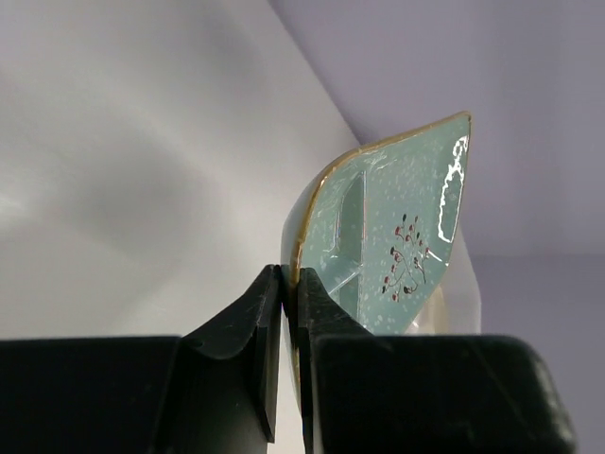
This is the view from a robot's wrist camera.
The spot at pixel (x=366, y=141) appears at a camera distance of 62.8 cm.
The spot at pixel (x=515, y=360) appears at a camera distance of 3.4 cm.
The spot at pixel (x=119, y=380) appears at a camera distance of 3.2 cm.
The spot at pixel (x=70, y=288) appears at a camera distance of 22.0 cm.
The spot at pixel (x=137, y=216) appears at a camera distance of 25.9 cm.
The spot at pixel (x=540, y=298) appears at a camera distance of 84.2 cm.
